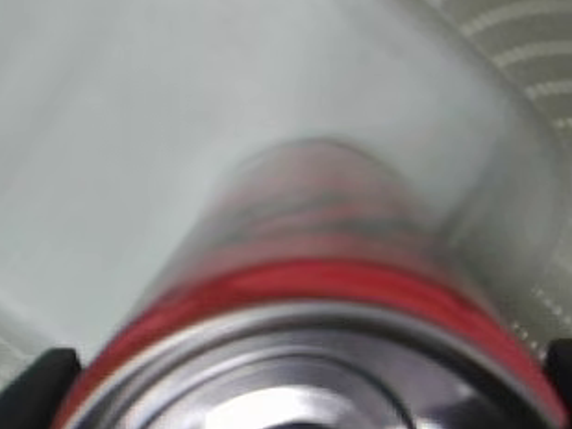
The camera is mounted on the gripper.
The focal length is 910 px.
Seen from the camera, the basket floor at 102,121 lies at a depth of 225 mm.
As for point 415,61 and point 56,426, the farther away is point 415,61.
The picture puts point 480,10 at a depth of 185 mm.
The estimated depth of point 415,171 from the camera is 221 mm.
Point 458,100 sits 216 mm from the camera.
